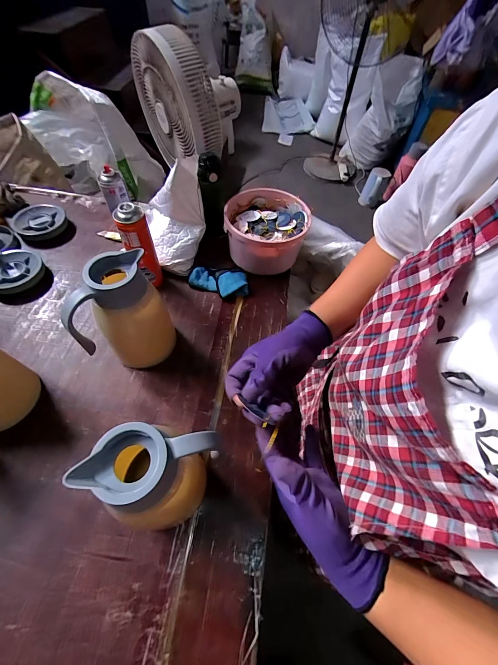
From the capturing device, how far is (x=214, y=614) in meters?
0.429

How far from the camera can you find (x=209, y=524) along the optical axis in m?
0.490

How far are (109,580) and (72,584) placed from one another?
0.056 m

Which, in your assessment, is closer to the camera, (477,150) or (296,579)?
(477,150)

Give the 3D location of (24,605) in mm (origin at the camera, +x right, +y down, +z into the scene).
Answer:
(-333, 403, 427)

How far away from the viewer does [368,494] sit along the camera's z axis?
0.272 meters

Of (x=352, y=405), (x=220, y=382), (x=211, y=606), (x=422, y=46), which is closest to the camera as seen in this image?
(x=352, y=405)

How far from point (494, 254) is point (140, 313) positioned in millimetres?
485

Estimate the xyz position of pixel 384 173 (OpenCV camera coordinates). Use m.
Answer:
(0.961, -1.125, 2.047)

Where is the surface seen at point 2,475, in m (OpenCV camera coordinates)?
(-0.439, 0.254, 0.514)

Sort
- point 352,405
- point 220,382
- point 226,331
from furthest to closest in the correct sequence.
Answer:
point 226,331, point 220,382, point 352,405

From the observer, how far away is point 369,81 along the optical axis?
2153 millimetres

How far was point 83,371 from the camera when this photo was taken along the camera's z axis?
0.635m

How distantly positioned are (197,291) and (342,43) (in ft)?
7.237

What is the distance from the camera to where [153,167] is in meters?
1.784

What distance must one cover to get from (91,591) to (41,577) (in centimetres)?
8.2

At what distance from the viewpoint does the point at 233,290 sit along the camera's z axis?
0.748m

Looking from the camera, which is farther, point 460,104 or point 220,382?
point 460,104

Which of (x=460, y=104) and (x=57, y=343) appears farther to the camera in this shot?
(x=460, y=104)

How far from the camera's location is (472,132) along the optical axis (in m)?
0.225

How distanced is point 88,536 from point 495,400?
58.7 centimetres

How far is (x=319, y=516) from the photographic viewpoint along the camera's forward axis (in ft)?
0.916

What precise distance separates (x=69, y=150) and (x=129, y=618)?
2061 mm
